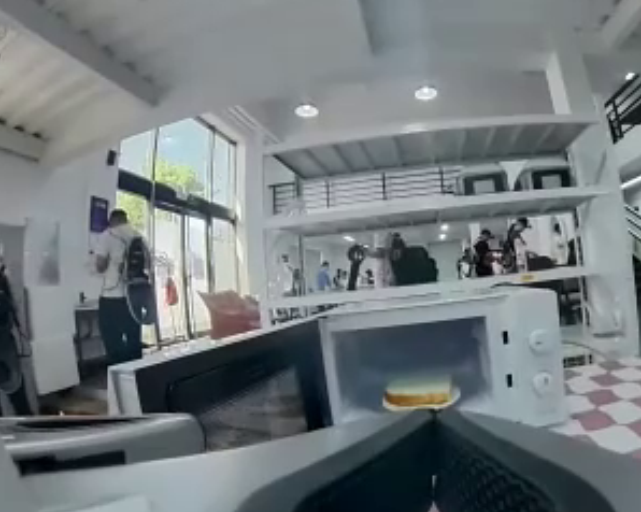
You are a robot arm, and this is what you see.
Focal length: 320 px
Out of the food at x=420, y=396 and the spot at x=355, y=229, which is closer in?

food at x=420, y=396

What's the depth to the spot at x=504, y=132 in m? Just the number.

1.54

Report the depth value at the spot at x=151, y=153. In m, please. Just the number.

5.44

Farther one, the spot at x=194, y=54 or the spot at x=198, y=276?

spot at x=198, y=276

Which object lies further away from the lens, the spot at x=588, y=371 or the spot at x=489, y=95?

spot at x=489, y=95

